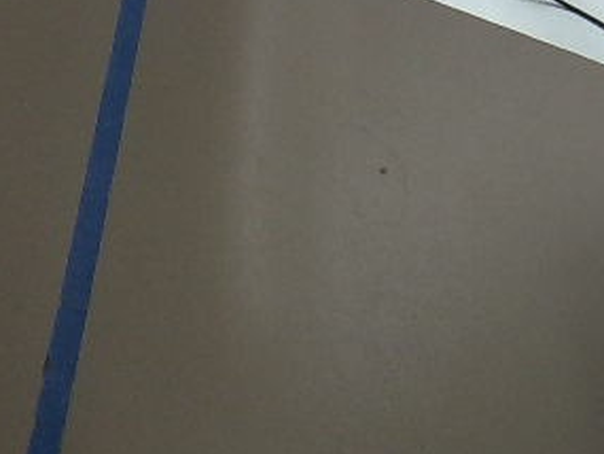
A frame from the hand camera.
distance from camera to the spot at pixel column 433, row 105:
47.4 centimeters.
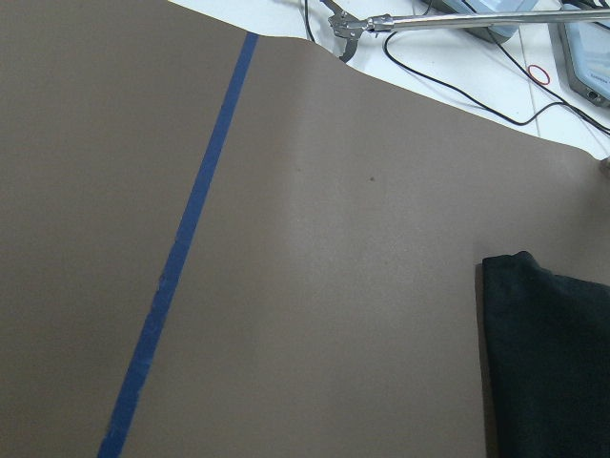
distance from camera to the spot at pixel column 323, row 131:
35.4 centimeters.
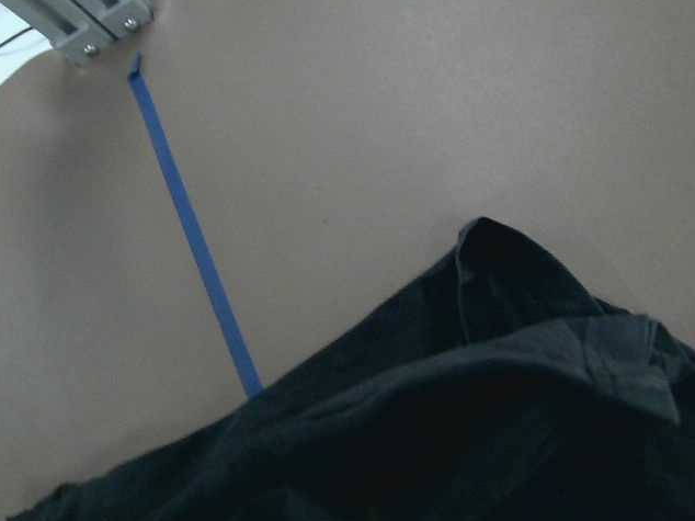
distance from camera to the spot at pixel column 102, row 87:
34.0 centimeters.
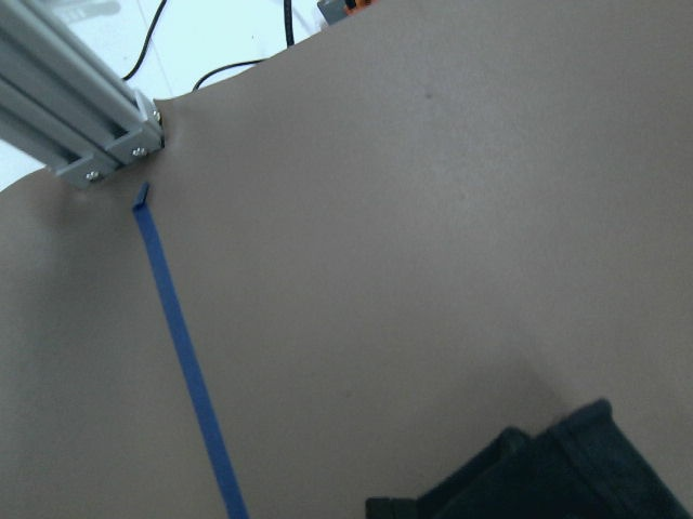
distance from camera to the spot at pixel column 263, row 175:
29.2 centimeters.
